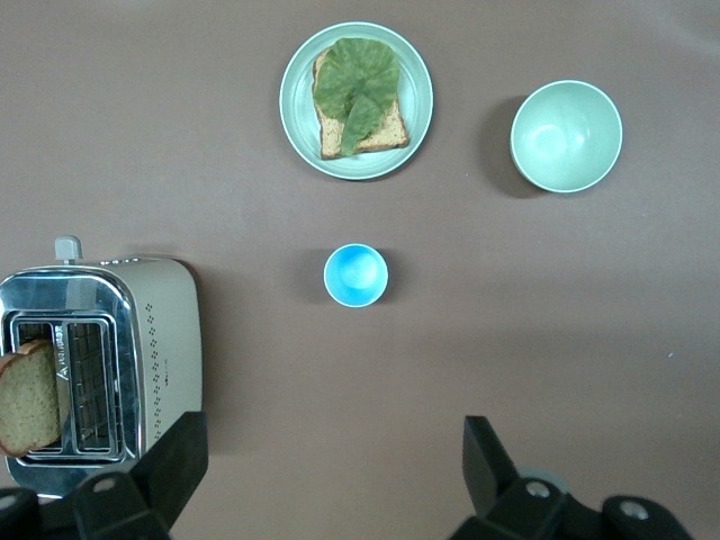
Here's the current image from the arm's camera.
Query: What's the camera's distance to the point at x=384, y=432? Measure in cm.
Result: About 62.8 centimetres
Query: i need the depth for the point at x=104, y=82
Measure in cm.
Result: About 59.2 centimetres
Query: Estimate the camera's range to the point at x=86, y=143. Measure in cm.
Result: About 60.1 centimetres
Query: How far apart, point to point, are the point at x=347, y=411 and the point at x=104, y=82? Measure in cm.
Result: About 56.8 centimetres
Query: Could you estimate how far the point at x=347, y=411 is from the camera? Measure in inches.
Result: About 24.7 inches
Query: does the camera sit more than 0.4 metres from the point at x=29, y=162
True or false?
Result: True
